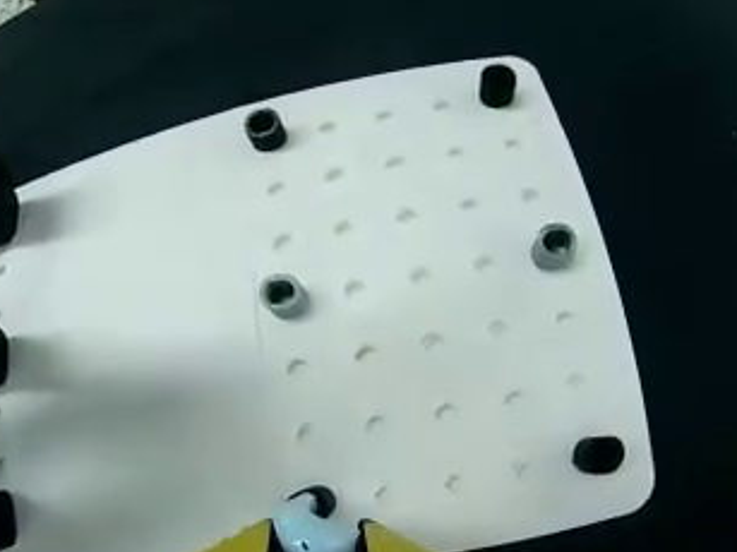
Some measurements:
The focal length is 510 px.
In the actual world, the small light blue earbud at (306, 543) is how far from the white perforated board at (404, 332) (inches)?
approx 2.6 in
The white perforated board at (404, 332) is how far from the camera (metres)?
Approximately 0.144 m.
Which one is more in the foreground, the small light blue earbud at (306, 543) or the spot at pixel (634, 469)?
The small light blue earbud at (306, 543) is closest.
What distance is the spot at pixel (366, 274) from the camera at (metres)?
The camera is 0.151 m from the spot at pixel (366, 274).
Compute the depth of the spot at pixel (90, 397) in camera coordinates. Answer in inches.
I'd estimate 5.8 in.
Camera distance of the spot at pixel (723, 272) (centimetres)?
14.6 cm or so.
